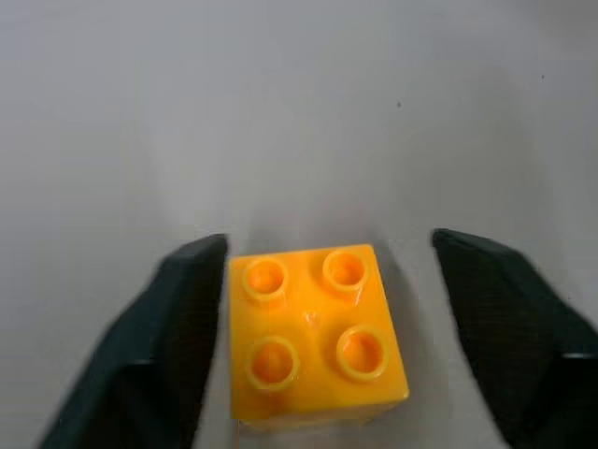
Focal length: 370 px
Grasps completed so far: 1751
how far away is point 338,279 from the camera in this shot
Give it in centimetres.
9.3 centimeters
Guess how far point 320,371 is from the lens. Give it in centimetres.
8.0 centimeters
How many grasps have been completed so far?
1751 grasps
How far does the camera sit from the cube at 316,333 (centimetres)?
8.4 centimeters
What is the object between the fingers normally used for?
It is normally used as a toy, joined with others like it to build things.
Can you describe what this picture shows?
An orange-yellow toy building block with four round studs sits on a plain grey surface between two dark, blurry gripper fingers.
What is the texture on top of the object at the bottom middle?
It has four raised round studs with hollow centres.
